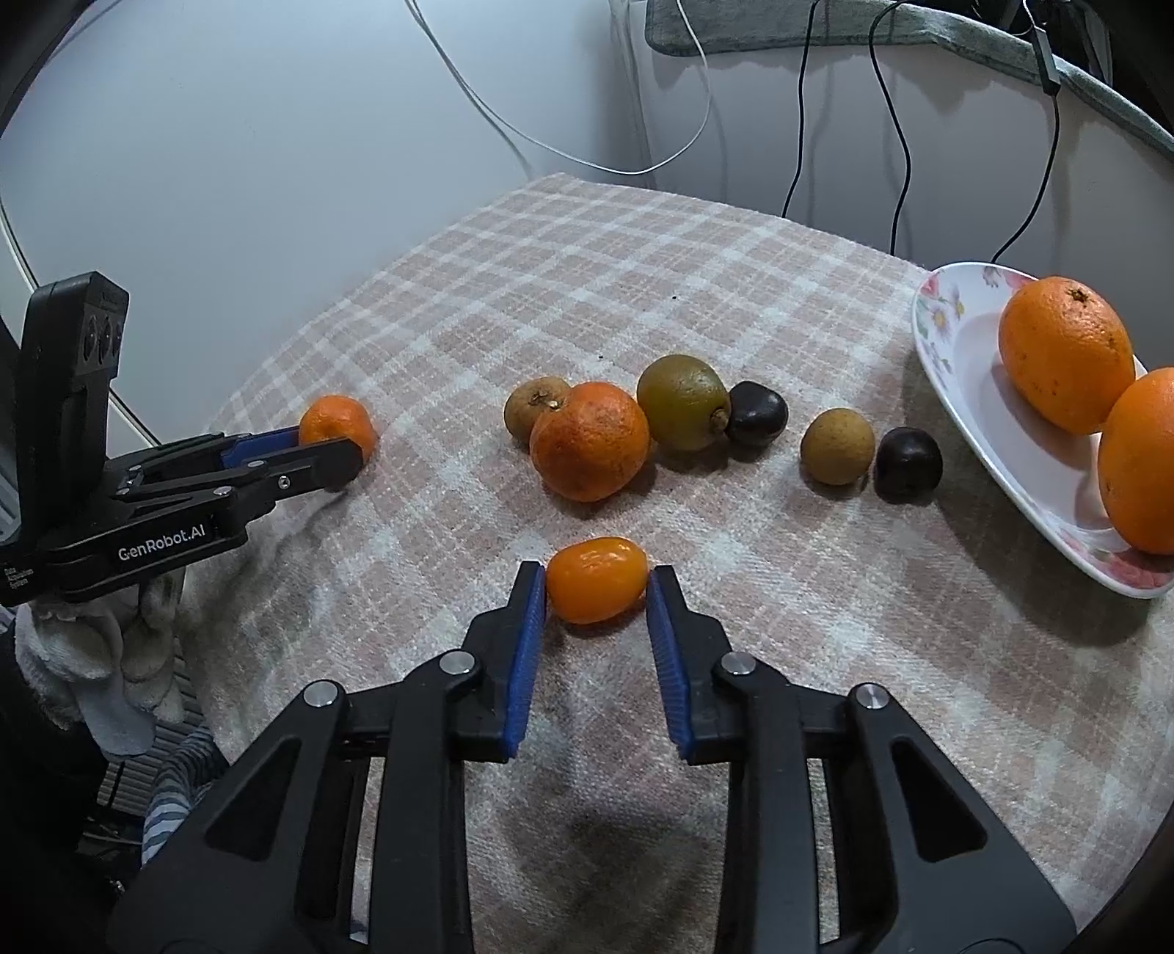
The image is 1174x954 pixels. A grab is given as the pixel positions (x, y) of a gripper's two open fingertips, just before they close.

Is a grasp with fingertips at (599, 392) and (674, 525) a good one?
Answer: Yes

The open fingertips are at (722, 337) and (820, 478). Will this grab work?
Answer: No

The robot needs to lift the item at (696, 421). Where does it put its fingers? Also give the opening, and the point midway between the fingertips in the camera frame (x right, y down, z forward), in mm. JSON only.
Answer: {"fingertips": [[633, 385], [690, 490]], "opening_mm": 53, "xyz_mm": [24, -11, 156]}

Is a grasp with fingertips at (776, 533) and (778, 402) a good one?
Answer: No

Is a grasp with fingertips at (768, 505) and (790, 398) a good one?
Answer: No

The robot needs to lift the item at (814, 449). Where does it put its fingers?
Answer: [[821, 402], [849, 531]]

